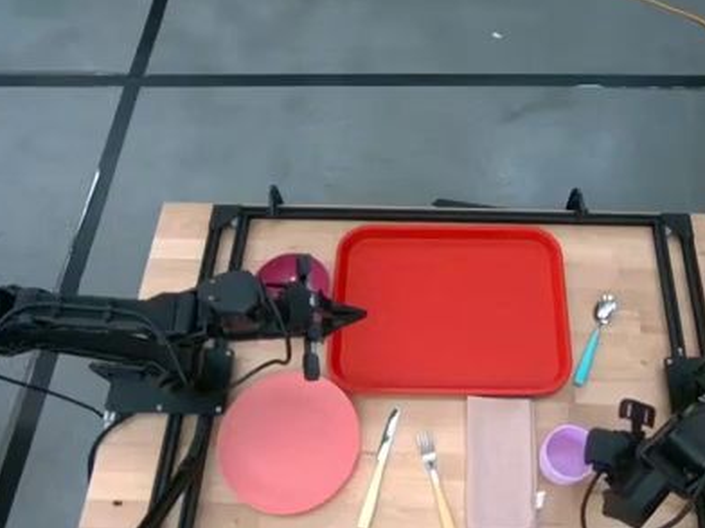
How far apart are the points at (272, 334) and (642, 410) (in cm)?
56.9
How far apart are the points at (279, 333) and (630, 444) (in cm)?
53.0
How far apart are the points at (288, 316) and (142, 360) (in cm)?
28.5
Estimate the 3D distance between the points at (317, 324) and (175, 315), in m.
0.189
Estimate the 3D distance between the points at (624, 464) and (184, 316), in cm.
64.9
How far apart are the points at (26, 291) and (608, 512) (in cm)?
84.1
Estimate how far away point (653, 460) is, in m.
0.737
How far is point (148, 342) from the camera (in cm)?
89.4
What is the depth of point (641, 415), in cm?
88.2
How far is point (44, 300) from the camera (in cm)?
72.9
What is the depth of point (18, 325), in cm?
72.3
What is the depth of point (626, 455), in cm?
82.5
